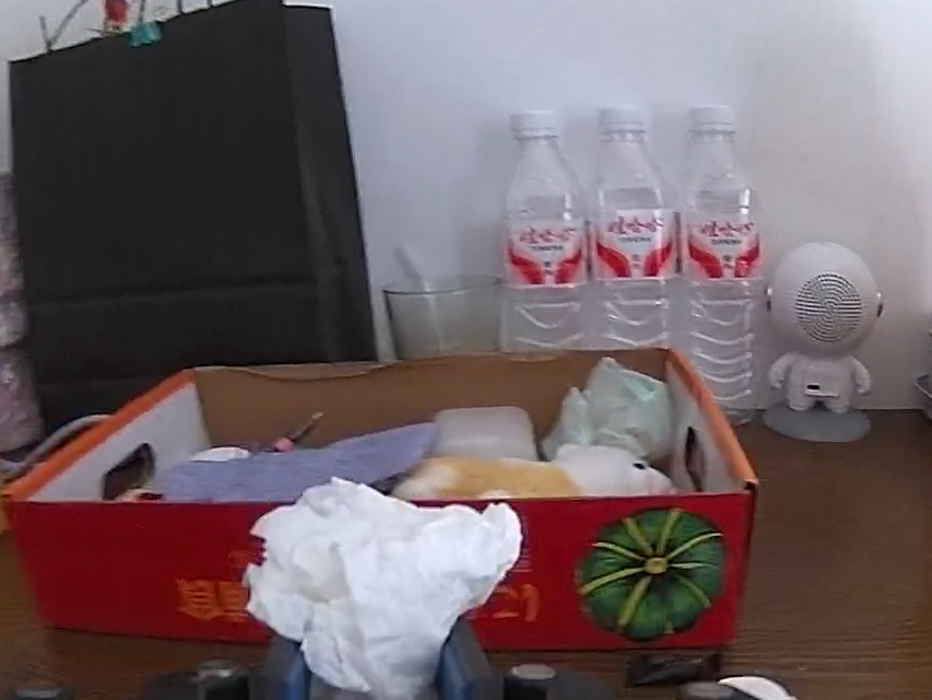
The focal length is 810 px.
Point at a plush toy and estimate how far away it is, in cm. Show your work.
Position in the image: (603, 471)
Endpoints: (408, 474), (655, 469)
Size in pixels = √((655 - 408)² + (474 - 469)²) = 247 px
Actual size ≈ 12.2 cm
Distance = focal length × actual size / size in pixels = 810 × 12.2 / 247 = 40.0 cm
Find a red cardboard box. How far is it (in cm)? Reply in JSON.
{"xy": [111, 564], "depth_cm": 35.6}
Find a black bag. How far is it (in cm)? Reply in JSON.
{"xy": [185, 185], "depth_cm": 54.2}
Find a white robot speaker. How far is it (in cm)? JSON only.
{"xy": [822, 299], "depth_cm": 48.7}
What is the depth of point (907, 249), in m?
0.517
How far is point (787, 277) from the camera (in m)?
0.503
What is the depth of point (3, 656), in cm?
35.9
